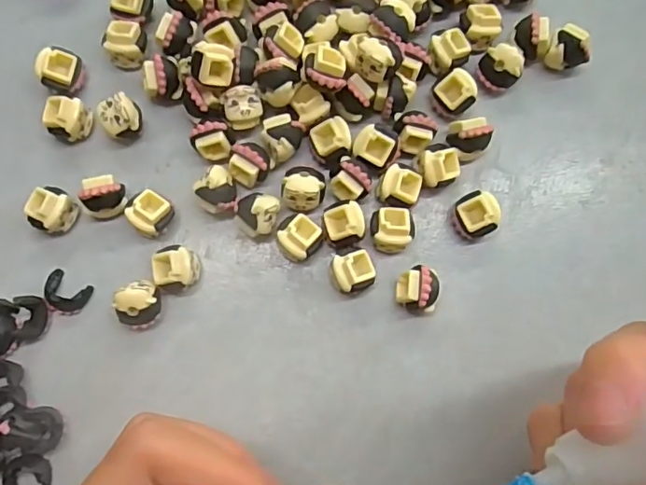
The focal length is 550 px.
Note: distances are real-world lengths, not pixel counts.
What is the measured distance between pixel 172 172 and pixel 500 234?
0.130 metres

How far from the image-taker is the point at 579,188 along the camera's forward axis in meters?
0.215

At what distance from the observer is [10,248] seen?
20.6 cm

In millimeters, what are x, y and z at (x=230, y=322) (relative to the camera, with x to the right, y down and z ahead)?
(-35, 30, 204)

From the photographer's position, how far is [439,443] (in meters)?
0.195

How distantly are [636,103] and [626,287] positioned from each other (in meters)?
0.076

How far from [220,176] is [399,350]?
9.1 cm

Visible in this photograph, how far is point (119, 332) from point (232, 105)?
94mm

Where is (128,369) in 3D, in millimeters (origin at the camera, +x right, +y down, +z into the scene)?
(-71, 47, 200)

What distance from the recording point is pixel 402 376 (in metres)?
0.201

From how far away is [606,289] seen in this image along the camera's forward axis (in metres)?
0.208

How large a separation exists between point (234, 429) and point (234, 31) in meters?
0.148

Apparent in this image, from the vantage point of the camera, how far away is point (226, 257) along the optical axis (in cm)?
20.7

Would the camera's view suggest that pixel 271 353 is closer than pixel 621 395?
No

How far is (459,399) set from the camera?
0.196 metres

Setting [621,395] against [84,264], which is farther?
[84,264]

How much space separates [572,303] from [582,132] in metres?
0.069

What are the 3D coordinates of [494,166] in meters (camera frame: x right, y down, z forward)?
(0.068, -0.030, 0.215)

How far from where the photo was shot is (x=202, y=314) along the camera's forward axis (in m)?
0.204

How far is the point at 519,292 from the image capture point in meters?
0.207
